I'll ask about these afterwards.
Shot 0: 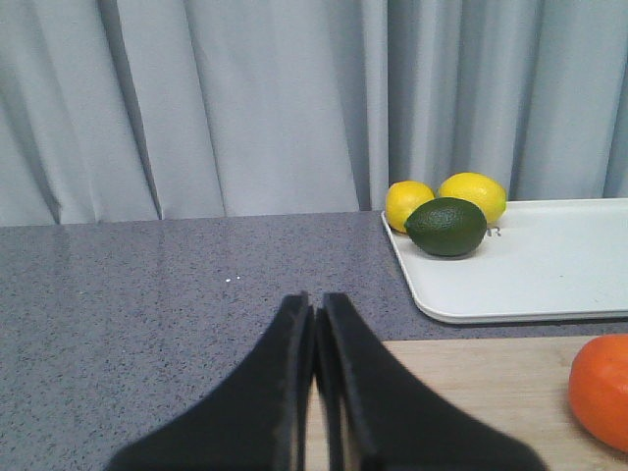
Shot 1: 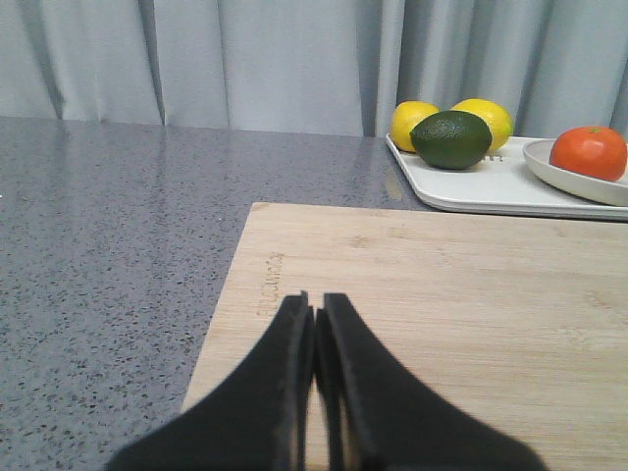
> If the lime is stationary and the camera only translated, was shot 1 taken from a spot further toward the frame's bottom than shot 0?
yes
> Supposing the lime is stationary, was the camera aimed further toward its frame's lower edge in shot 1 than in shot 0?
yes
